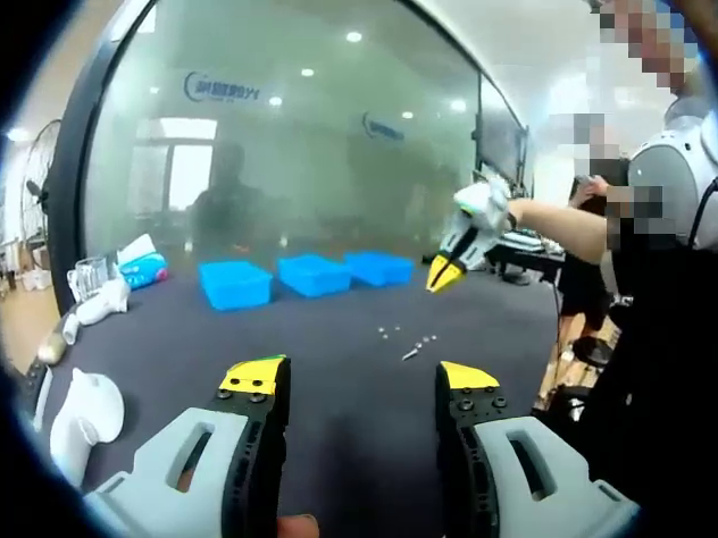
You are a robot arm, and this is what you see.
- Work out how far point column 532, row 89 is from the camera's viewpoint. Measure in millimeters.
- 1429mm.
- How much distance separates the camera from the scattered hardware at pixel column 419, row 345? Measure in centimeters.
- 31.8cm.
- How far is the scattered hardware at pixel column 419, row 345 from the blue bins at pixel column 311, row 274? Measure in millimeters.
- 250mm.
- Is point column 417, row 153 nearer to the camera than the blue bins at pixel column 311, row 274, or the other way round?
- The blue bins at pixel column 311, row 274.
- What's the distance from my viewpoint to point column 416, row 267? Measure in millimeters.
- 861mm.
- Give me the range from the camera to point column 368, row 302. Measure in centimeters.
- 47.7cm.
